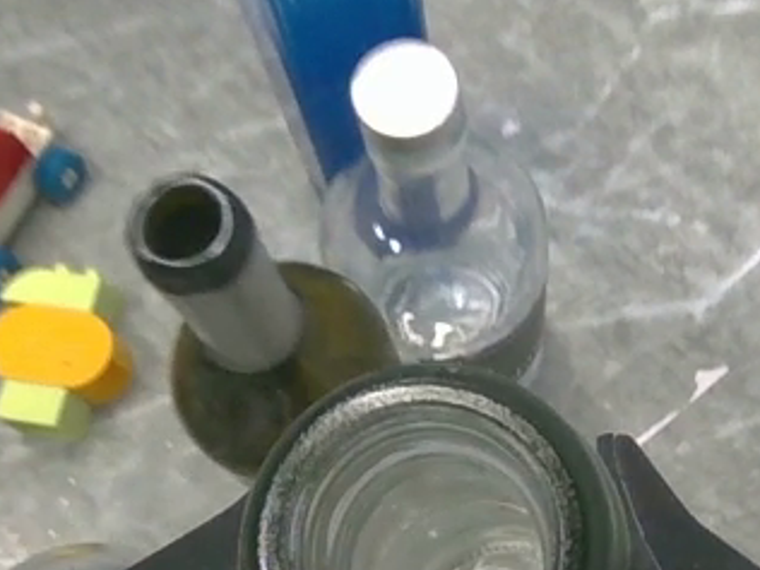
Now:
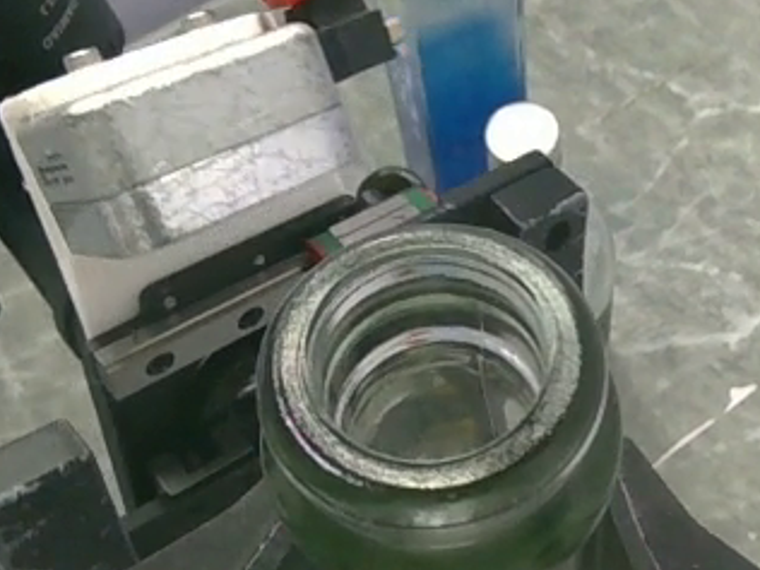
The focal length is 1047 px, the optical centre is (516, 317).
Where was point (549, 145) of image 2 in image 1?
[446, 110]
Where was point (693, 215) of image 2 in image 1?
[648, 148]
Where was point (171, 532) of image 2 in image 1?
moved
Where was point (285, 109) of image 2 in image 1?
moved
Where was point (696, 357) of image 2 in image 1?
[653, 332]
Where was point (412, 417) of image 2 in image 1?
moved
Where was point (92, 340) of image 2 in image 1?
moved
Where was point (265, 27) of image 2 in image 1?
moved
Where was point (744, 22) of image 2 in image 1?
out of view
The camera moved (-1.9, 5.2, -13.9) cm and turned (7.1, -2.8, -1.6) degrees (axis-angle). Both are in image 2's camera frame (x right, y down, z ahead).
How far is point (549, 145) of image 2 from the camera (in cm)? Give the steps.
Match in image 1: (446, 110)
Lens distortion: small
Corrected for the turn = (446, 110) rotated by (-7.1, 2.8, 1.6) degrees = (502, 241)
Disparity in y = 241 − 145 = 96 px
Pixels from centre = 241 − 317 = -76 px
Depth = (focal length × move down − pixels from centre × move ahead) ÷ disparity = (1047 × 5.2 − (-76) × (-13.9)) ÷ 96 = (5444.4 − 1056.4) ÷ 96 = 4388 ÷ 96 = 45.7 cm
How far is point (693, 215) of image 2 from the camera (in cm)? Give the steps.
Match in image 1: (648, 148)
Lens distortion: small
Corrected for the turn = (648, 148) rotated by (-7.1, 2.8, 1.6) degrees = (701, 283)
Disparity in y = 283 − 215 = 68 px
Pixels from centre = 283 − 317 = -34 px
Depth = (focal length × move down − pixels from centre × move ahead) ÷ disparity = (1047 × 5.2 − (-34) × (-13.9)) ÷ 68 = (5444.4 − 472.6) ÷ 68 = 4971.8 ÷ 68 = 73.1 cm
